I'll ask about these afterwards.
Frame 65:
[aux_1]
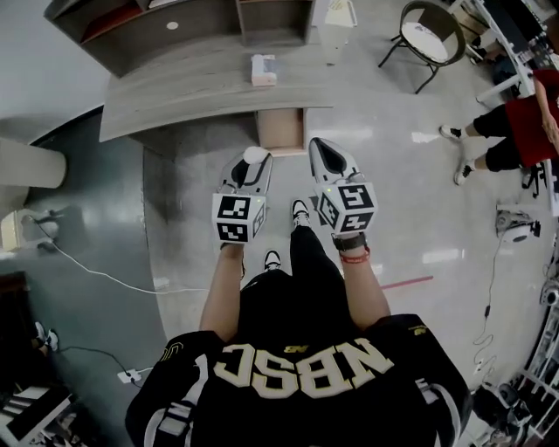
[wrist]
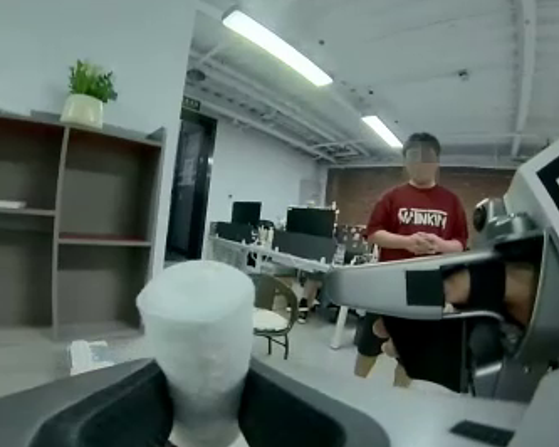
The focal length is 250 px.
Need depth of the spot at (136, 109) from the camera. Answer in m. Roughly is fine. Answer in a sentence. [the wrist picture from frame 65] From the lens, the spot at (136, 109) is about 0.6 m away.
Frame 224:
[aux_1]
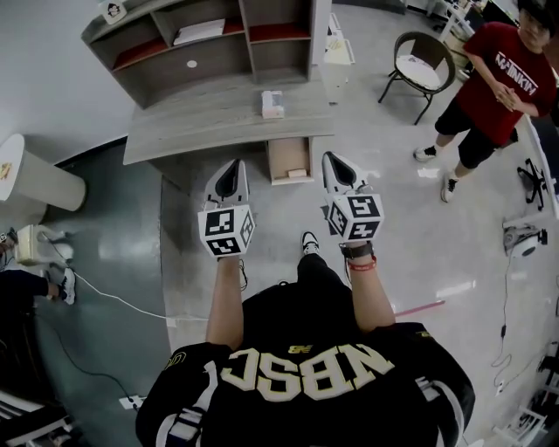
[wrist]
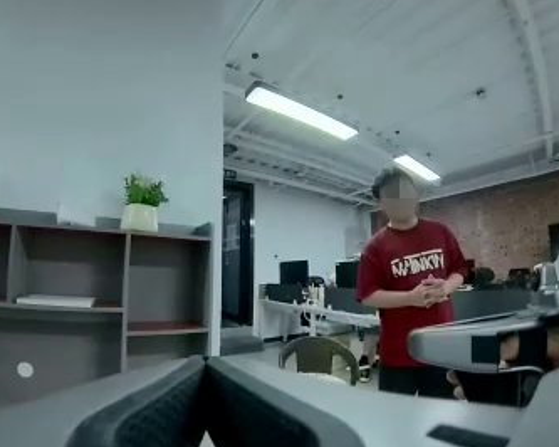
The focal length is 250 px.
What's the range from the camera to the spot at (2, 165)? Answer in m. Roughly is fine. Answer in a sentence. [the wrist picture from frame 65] From the lens, the spot at (2, 165) is about 0.4 m away.
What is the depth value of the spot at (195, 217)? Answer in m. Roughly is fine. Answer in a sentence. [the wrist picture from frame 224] The camera sees the spot at (195, 217) at a depth of 0.8 m.
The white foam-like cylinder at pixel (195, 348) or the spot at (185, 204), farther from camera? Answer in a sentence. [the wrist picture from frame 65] Depth comparison of the white foam-like cylinder at pixel (195, 348) and the spot at (185, 204): the farther is the spot at (185, 204).
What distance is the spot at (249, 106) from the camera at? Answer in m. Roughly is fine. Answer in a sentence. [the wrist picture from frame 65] The photo places the spot at (249, 106) at a depth of 3.5 m.
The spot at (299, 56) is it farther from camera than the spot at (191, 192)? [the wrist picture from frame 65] Nope.
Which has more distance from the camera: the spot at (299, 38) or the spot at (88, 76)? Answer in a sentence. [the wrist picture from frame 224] Checking the spot at (88, 76) against the spot at (299, 38), the farther from the camera turns out to be the spot at (299, 38).
